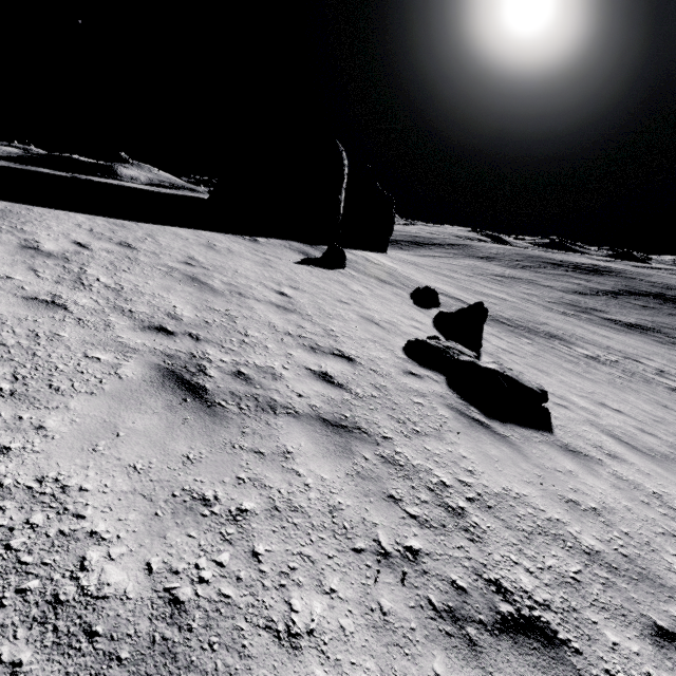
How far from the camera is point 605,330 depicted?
24.9m

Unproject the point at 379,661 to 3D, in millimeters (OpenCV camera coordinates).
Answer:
(231, 1792, 1871)

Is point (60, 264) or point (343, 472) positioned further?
point (60, 264)

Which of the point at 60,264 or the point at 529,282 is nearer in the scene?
the point at 60,264

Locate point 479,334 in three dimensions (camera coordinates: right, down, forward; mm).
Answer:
(4957, -130, 11883)

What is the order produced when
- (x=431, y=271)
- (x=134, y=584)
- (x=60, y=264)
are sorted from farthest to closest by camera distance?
1. (x=431, y=271)
2. (x=60, y=264)
3. (x=134, y=584)

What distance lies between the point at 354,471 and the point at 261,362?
2.12m

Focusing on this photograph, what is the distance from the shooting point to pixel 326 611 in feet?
6.63

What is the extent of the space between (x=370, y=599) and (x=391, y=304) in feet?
34.4

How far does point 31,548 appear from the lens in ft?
5.97

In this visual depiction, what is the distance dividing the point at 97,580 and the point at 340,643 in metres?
1.36

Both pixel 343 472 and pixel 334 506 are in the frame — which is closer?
pixel 334 506

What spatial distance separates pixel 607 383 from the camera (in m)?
12.5

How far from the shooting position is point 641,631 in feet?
8.66

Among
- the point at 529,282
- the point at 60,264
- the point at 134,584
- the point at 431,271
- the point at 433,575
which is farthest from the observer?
the point at 529,282

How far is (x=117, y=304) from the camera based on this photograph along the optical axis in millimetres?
4898

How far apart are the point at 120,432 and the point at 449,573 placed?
9.18 feet

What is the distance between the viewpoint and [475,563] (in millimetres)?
2711

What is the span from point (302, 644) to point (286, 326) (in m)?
4.97

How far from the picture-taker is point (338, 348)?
622cm

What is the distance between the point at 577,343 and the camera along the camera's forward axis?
19.0 m

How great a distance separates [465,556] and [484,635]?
57 cm

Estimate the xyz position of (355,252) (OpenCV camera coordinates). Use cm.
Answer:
(129, -630, 2506)
